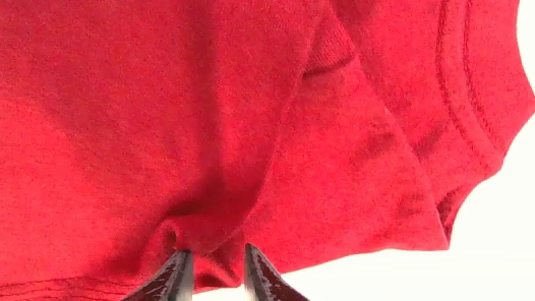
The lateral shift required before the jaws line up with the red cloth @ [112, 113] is 3 centimeters to the left.
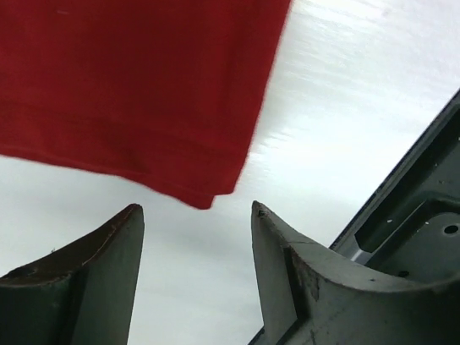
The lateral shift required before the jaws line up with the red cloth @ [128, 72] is 3 centimeters to the left.
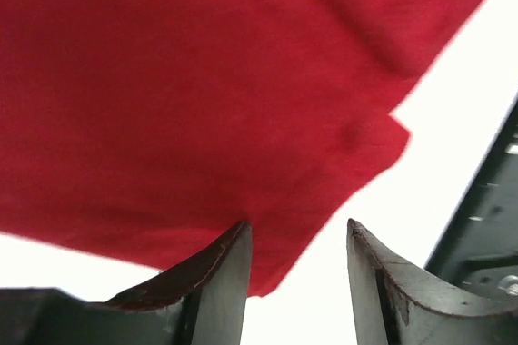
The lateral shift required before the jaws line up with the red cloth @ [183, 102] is 4 centimeters to the left.
